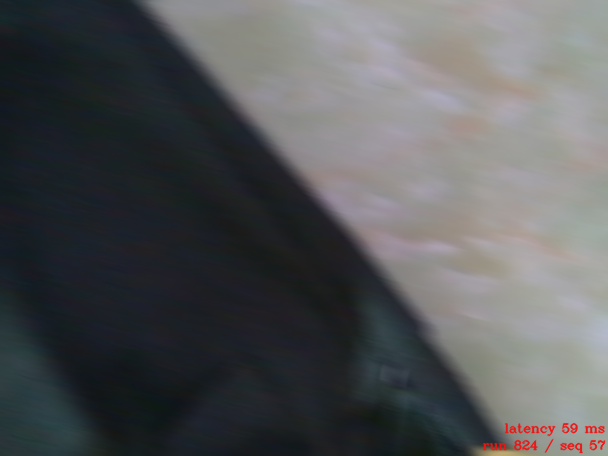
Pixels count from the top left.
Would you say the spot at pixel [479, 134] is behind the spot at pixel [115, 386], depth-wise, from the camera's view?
yes
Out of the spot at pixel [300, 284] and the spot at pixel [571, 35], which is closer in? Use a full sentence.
Checking the spot at pixel [300, 284] against the spot at pixel [571, 35], the one with less depth is the spot at pixel [300, 284].
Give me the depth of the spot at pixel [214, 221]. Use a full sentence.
Measured from the camera, the spot at pixel [214, 221] is 235mm away.
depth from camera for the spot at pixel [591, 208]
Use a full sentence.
The spot at pixel [591, 208] is at a depth of 270mm.
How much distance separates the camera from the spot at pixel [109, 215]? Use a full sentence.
The distance between the camera and the spot at pixel [109, 215] comes out to 234mm.
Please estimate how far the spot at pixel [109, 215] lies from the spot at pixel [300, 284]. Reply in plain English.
Straight-line distance, the spot at pixel [109, 215] to the spot at pixel [300, 284]: 84mm.
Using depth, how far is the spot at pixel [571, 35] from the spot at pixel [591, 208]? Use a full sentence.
The straight-line distance between the spot at pixel [571, 35] and the spot at pixel [591, 208] is 102mm.
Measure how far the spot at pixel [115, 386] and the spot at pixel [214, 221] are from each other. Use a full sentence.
The vector from the spot at pixel [115, 386] to the spot at pixel [214, 221] has a length of 76mm.
